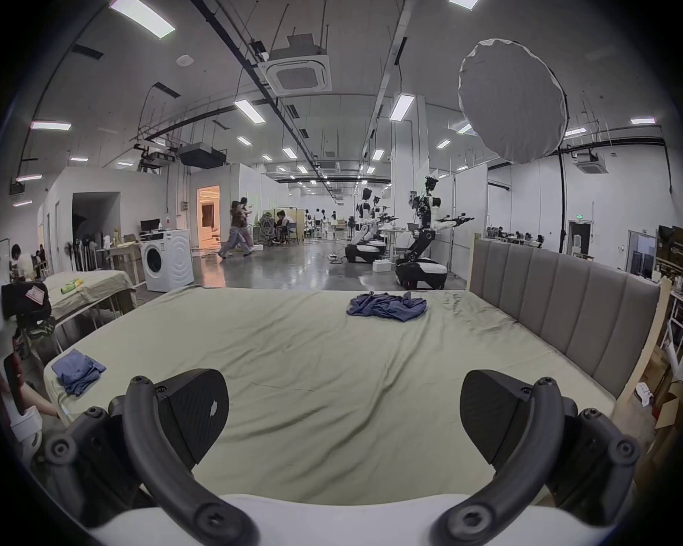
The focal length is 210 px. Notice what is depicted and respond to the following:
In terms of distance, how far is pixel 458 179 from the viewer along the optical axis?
2.890 meters

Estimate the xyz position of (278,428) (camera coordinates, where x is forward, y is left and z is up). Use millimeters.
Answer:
(332, 128, -313)

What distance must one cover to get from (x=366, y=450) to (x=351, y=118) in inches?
337.75

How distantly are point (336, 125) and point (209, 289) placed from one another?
818.7 cm

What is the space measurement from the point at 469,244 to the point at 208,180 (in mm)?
8082

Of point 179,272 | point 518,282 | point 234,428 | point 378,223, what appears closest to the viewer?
point 234,428

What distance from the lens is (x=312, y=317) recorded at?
857mm

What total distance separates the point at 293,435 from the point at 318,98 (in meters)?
7.961

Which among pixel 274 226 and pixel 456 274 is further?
pixel 274 226

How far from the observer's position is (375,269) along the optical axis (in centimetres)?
363.7

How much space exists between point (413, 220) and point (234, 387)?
616.6 cm

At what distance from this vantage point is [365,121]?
21.176 ft

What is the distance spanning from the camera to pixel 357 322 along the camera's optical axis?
0.825 meters

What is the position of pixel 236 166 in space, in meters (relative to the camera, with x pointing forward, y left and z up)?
(6.069, 3.667, 3.711)

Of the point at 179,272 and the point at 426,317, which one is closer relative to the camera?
the point at 426,317

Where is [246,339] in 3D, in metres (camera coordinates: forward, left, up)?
(0.654, 0.329, -0.231)

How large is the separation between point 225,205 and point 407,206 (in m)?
6.146

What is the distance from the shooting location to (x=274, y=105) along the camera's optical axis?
3573 millimetres

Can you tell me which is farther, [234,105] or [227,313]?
[234,105]

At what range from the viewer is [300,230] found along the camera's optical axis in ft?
24.010

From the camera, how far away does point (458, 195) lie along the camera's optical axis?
9.779ft

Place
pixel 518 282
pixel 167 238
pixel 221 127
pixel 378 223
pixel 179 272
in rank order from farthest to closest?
pixel 221 127 → pixel 378 223 → pixel 179 272 → pixel 167 238 → pixel 518 282

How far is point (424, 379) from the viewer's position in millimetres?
481
